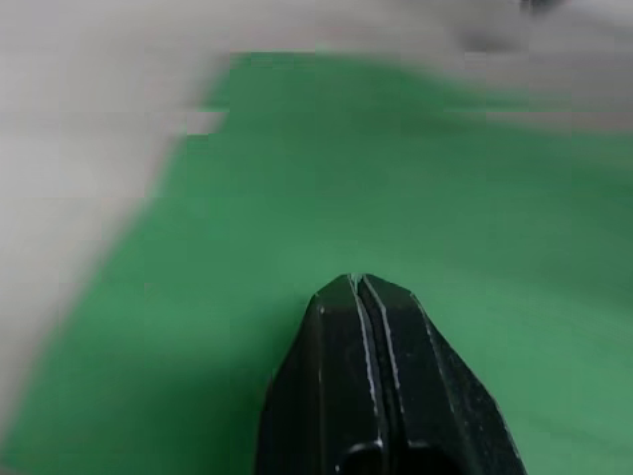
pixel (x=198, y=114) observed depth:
148 mm
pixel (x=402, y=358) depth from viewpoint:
67 mm
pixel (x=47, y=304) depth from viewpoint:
110 mm
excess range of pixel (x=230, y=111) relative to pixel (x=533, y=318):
49 mm
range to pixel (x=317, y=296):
80 mm
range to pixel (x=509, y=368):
93 mm
